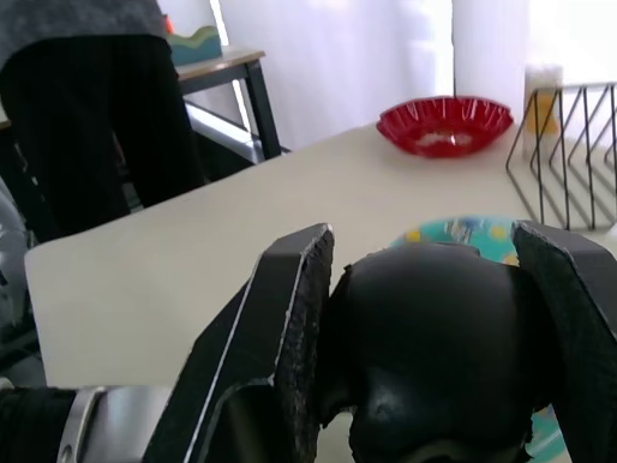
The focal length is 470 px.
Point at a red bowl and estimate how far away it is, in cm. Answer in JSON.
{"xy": [444, 127], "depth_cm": 92.8}
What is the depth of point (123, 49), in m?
0.992
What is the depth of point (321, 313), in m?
0.083
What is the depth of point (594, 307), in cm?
6.5
